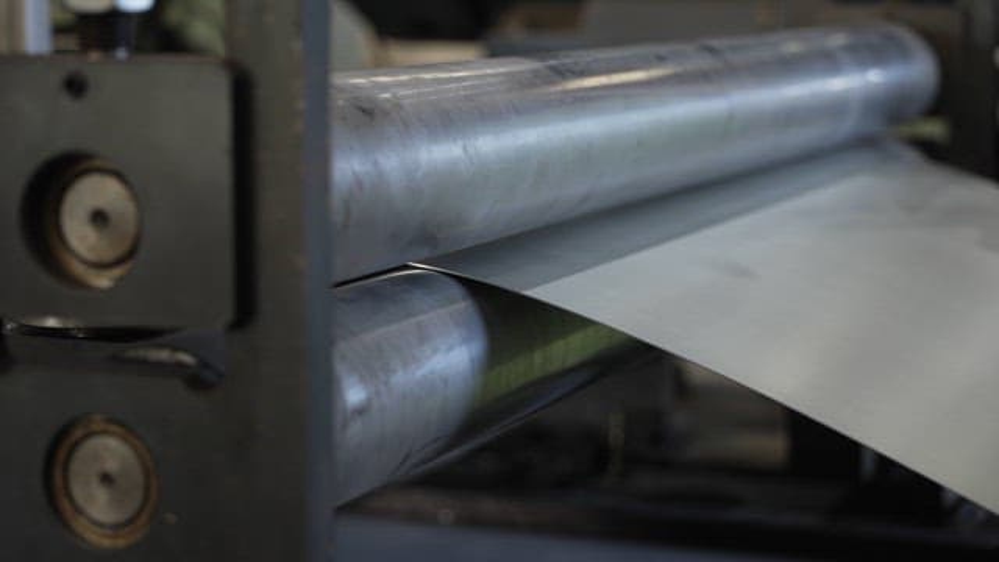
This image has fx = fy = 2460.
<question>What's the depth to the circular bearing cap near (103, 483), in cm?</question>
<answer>135.2 centimetres</answer>
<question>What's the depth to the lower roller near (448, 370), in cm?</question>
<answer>164.4 centimetres</answer>
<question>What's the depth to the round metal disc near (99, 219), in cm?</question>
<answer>132.3 centimetres</answer>
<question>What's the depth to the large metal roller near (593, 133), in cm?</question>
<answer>194.7 centimetres</answer>
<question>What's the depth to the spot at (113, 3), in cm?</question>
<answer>143.4 centimetres</answer>
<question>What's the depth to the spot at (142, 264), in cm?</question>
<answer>130.7 centimetres</answer>
